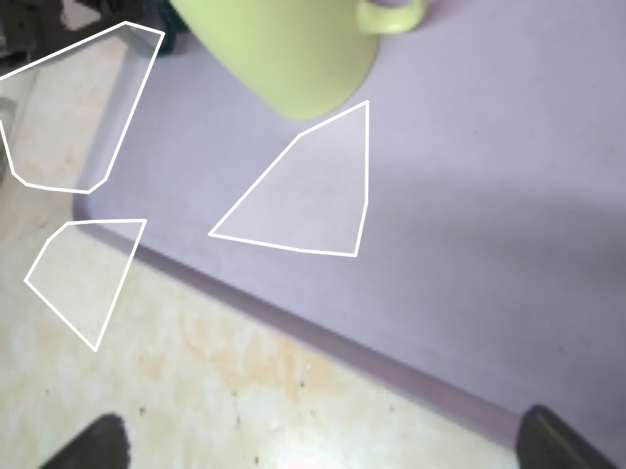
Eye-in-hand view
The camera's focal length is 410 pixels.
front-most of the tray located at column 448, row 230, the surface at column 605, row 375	surface at column 605, row 375
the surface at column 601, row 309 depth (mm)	149
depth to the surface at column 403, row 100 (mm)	208
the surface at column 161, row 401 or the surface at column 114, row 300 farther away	surface at column 114, row 300
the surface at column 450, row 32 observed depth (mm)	201
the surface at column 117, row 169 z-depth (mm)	329
